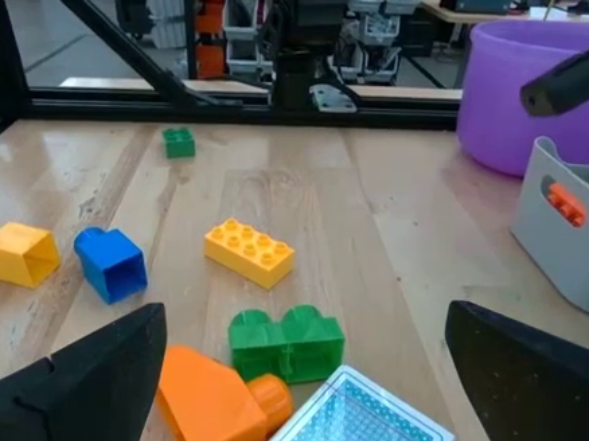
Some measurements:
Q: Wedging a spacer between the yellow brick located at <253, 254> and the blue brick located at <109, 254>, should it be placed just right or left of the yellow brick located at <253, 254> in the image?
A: left
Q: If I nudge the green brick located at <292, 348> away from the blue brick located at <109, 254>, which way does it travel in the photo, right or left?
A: right
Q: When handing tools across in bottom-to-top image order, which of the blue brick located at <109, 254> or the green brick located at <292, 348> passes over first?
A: the green brick
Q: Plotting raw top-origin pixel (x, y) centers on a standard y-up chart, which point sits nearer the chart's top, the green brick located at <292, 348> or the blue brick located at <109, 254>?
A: the green brick
